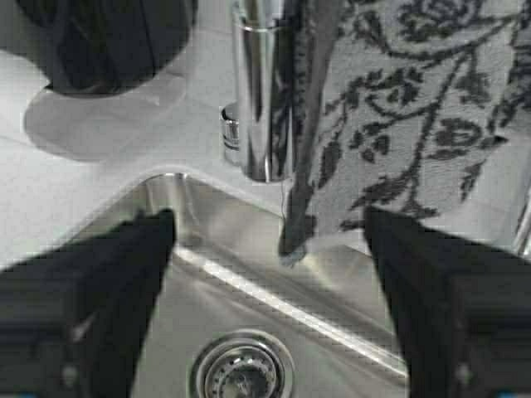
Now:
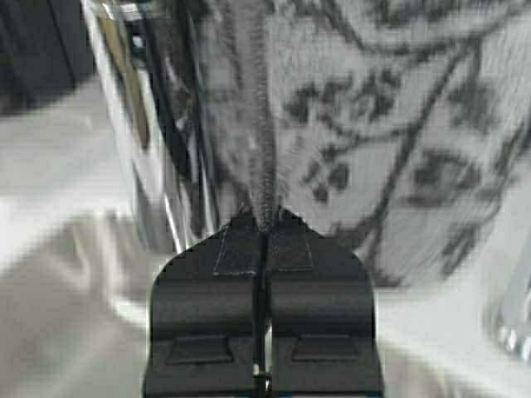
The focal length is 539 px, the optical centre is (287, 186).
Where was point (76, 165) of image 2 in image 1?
[147, 136]
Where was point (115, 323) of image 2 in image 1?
[176, 268]
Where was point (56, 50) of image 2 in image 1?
[145, 42]
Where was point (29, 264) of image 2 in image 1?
[115, 213]
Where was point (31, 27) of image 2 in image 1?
[129, 23]
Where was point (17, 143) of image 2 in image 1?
[97, 117]
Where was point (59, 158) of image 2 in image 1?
[132, 130]
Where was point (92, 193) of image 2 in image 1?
[163, 159]
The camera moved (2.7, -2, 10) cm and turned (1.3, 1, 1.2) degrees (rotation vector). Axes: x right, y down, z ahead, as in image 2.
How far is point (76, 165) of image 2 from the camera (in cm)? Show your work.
Match in image 1: (147, 136)
Lens distortion: small
With the camera's turn undone = (147, 136) rotated by (-1.3, -1, -1.2) degrees = (136, 151)
Shift in x = 136 - 76 = 60 px
Pixels from centre = 136 - 287 = -151 px
Depth = (focal length * move right - pixels from centre * move ahead) / shift = (539 * 2.7 - (-151) * 10) / 60 = (1455.3 - (-1510)) / 60 = 2965.3 / 60 = 49.4 cm
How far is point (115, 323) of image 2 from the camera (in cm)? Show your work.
Match in image 1: (176, 268)
Lens distortion: small
With the camera's turn undone = (176, 268) rotated by (-1.3, -1, -1.2) degrees = (168, 283)
Shift in x = 168 - 115 = 53 px
Pixels from centre = 168 - 287 = -119 px
Depth = (focal length * move right - pixels from centre * move ahead) / shift = (539 * 2.7 - (-119) * 10) / 53 = (1455.3 - (-1190)) / 53 = 2645.3 / 53 = 49.9 cm
